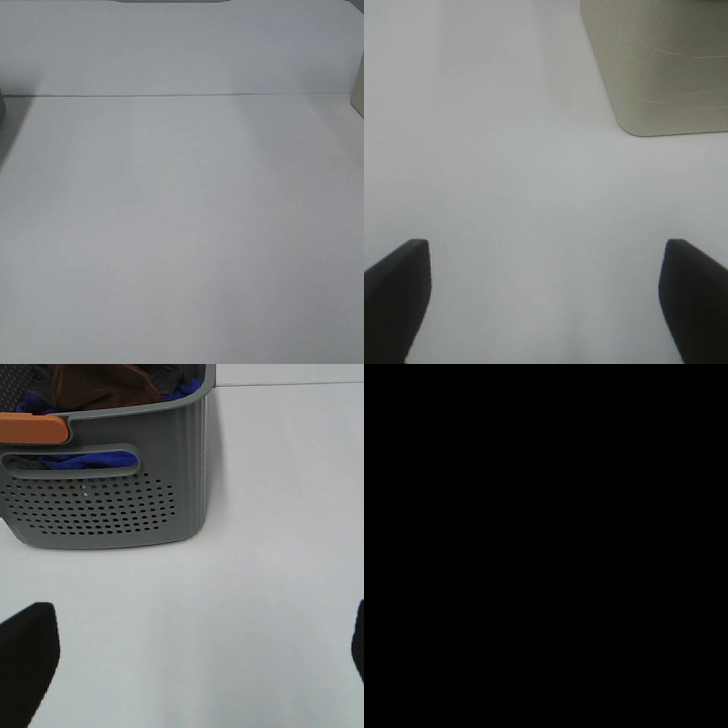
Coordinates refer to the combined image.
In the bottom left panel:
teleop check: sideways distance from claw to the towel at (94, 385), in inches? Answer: Around 5.4 in left.
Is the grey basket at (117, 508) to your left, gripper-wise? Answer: yes
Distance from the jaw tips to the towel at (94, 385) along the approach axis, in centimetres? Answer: Roughly 41.6 cm.
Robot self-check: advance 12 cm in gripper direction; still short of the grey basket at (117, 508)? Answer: yes
